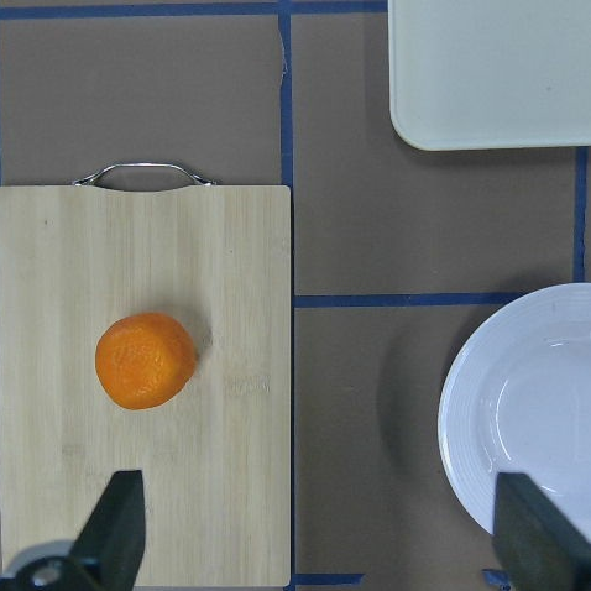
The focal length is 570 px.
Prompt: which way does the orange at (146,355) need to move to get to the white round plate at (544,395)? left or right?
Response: right

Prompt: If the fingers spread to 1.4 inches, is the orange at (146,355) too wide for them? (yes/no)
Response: Yes

